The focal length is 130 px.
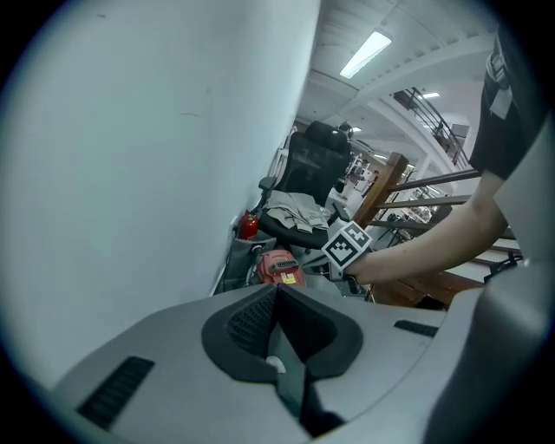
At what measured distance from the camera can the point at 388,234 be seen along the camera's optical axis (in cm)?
213.6

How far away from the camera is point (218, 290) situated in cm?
82.1

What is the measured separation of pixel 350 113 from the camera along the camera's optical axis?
283.3 centimetres

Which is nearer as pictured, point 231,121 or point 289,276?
point 231,121

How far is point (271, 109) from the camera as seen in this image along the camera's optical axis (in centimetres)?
69.6

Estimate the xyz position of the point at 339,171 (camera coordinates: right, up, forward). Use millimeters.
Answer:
(551, 445, 1060)

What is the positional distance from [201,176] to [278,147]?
1.772 meters

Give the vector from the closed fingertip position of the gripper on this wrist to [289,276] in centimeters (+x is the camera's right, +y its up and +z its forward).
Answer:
(4.9, -21.6, 49.9)

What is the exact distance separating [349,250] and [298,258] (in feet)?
4.008

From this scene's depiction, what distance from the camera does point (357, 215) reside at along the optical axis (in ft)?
4.840

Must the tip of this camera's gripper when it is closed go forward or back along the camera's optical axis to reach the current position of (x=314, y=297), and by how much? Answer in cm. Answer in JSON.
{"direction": "back", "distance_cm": 2.6}

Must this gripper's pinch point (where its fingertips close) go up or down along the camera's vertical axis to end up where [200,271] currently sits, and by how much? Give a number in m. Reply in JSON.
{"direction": "down", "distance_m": 0.167}

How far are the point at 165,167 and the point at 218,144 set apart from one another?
0.654 feet

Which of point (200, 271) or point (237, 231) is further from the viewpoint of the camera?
point (237, 231)

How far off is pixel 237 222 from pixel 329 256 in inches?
26.42

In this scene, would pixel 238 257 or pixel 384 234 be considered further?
pixel 384 234

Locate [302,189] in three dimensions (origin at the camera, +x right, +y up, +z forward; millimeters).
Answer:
(226, 291, 1169)

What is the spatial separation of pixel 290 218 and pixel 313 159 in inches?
21.96

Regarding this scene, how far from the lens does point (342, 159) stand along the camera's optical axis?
101.8 centimetres

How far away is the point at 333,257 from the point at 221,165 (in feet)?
1.417

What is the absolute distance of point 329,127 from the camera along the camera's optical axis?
91.7 cm

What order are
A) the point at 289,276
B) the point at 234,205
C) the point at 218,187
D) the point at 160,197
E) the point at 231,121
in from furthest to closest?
the point at 234,205
the point at 289,276
the point at 218,187
the point at 231,121
the point at 160,197

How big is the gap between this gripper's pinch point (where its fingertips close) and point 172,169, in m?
0.269

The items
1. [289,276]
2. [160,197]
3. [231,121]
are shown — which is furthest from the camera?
[289,276]

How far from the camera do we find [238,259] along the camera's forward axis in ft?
2.500

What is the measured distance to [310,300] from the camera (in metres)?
0.080

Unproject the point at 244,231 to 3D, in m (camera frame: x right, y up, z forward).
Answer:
(-0.231, -0.075, 0.887)
